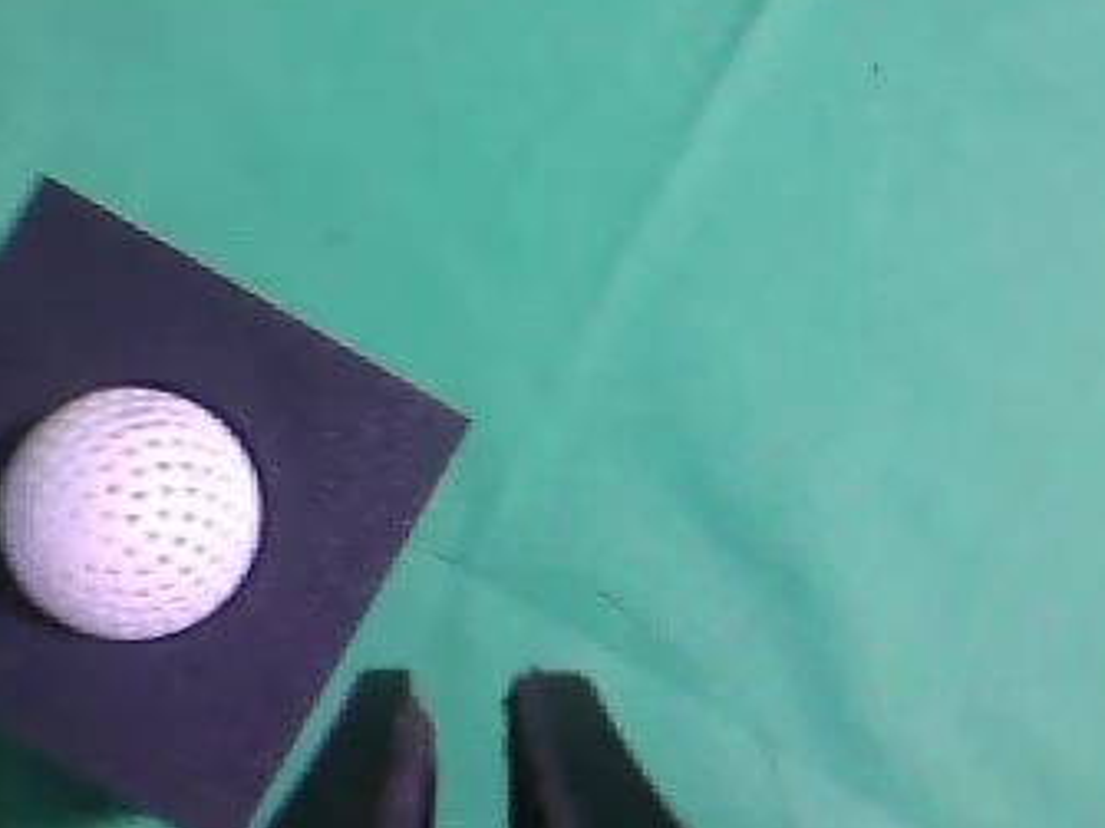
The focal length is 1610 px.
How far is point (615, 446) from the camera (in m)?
0.356
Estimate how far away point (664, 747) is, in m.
0.348
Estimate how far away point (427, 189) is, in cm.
35.9
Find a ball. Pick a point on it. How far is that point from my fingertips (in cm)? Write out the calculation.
Where the fingertips would meet: pixel (456, 659), depth ≈ 12.1 cm
Ball: pixel (126, 512), depth ≈ 25.3 cm
Forward = object depth - fingertip depth = 25.3 - 12.1 = 13.2 cm
Right of the fingertips ≈ -5.3 cm
Down from the fingertips ≈ 0.5 cm
Straight-line distance = √(forward² + right² + down²) = √(13.2² + (-5.3)² + 0.5²) = 14.2 cm
